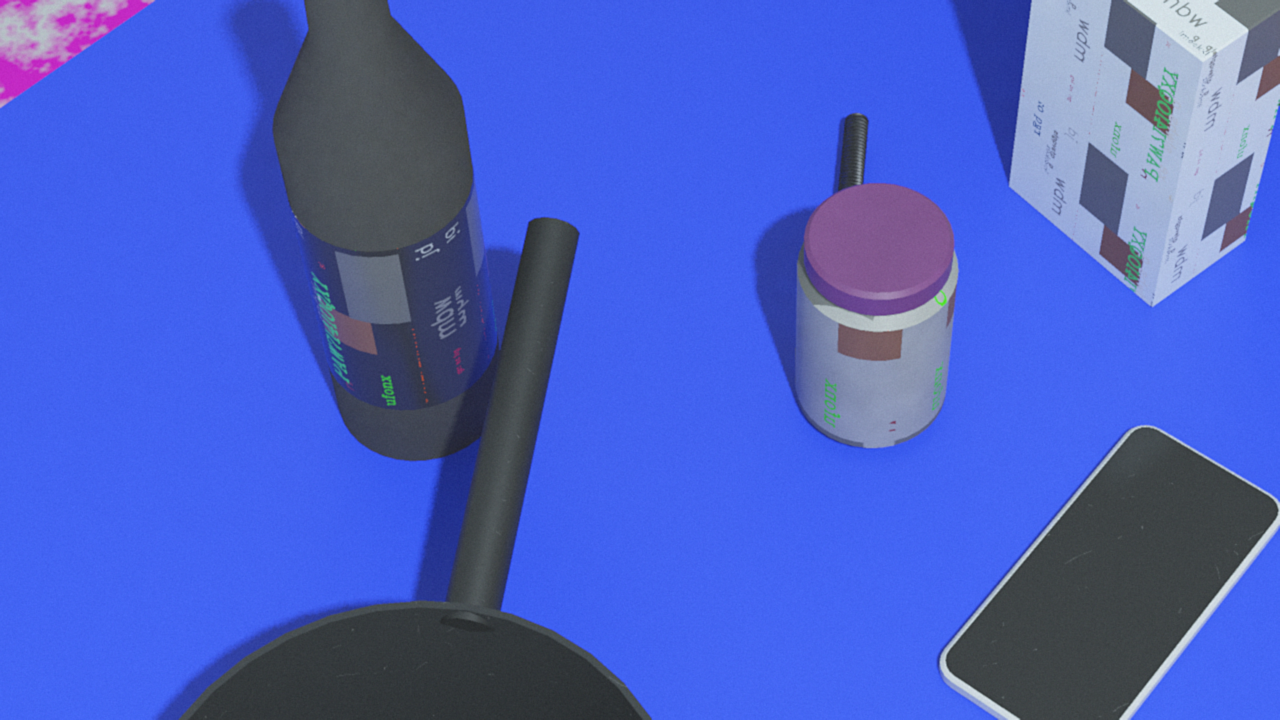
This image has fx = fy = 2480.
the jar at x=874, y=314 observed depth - 101.9 cm.
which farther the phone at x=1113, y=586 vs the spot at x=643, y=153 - The spot at x=643, y=153.
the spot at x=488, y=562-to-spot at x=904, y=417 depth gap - 14.2 cm.
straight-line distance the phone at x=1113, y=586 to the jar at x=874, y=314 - 15.6 cm.
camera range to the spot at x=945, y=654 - 102.9 cm.
